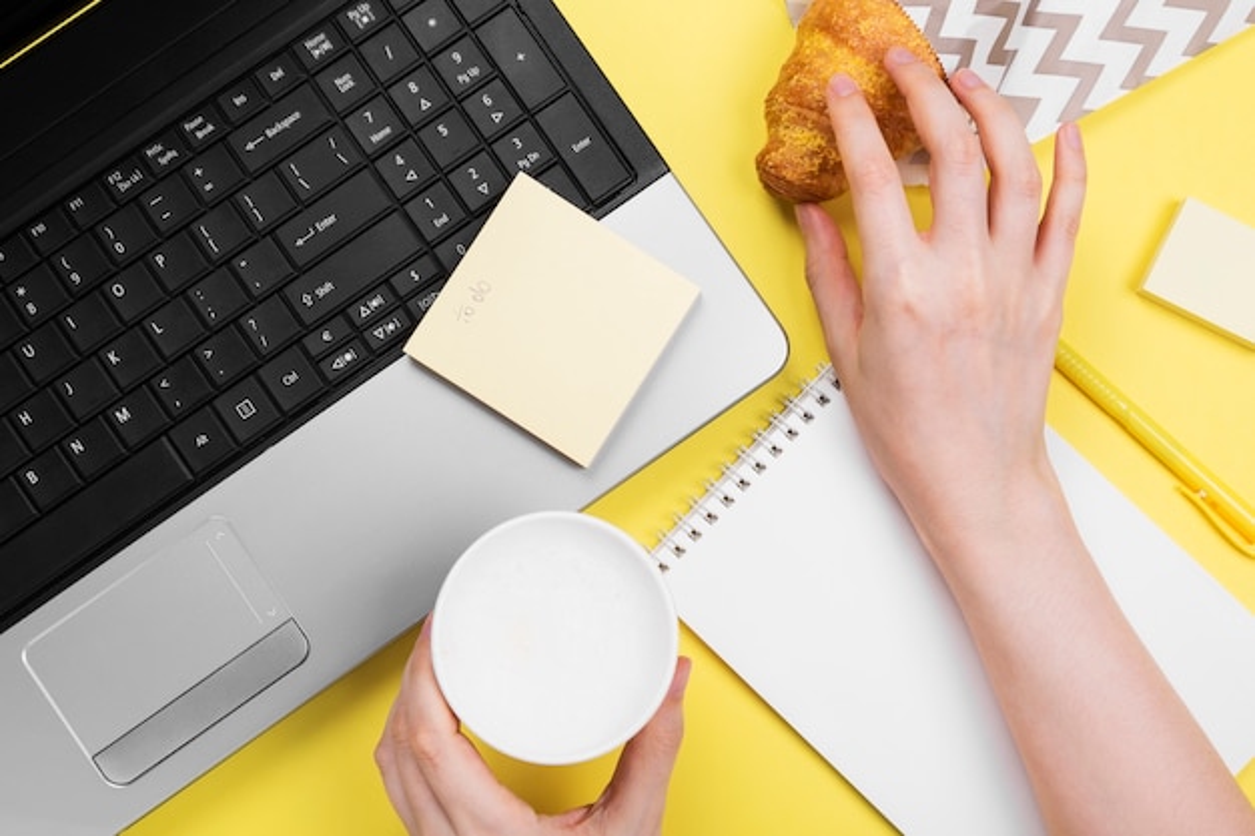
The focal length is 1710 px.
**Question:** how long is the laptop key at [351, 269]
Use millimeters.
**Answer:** About 49 mm

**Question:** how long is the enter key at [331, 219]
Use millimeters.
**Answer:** About 39 mm

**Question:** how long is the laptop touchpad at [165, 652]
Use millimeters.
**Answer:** About 85 mm

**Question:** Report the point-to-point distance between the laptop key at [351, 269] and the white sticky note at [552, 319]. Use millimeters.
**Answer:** About 71 mm

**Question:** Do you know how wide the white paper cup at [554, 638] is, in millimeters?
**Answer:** About 80 mm

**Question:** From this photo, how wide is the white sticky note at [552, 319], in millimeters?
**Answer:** About 76 mm

